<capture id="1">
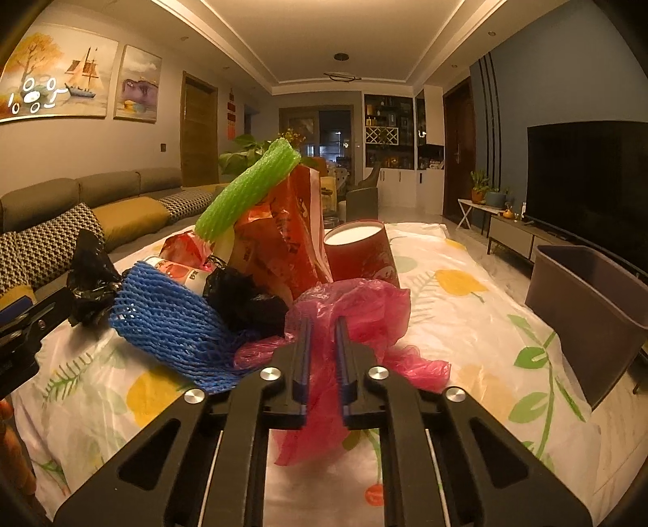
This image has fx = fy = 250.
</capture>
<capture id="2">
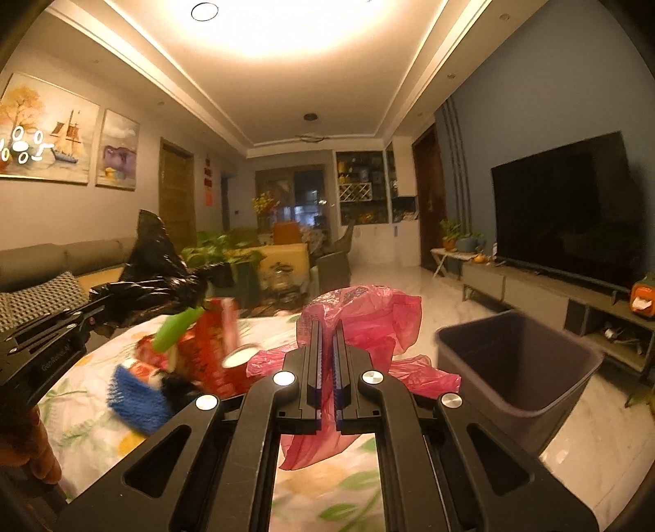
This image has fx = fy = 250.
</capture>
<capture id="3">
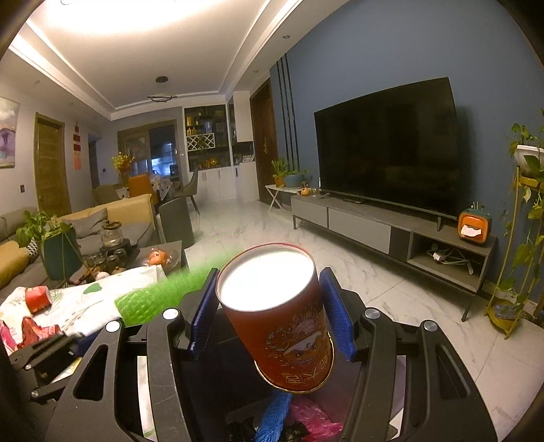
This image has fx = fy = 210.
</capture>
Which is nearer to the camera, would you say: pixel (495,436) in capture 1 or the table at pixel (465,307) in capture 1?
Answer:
pixel (495,436) in capture 1
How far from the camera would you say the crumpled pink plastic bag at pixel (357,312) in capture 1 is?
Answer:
13.2 cm
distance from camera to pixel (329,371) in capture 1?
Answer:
10.8 cm
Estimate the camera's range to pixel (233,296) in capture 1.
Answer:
19.0 cm
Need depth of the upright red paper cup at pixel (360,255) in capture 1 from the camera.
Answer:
18.3 cm
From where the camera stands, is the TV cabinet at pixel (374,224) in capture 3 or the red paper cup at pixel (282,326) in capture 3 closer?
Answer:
the red paper cup
